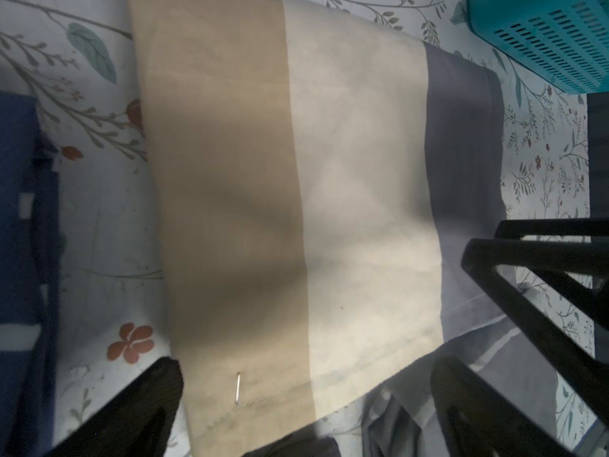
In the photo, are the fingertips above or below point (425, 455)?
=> above
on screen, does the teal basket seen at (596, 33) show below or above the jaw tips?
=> above
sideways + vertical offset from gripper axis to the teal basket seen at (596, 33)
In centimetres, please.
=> right 26.1 and up 11.7
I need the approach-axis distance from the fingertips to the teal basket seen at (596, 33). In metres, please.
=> 0.217
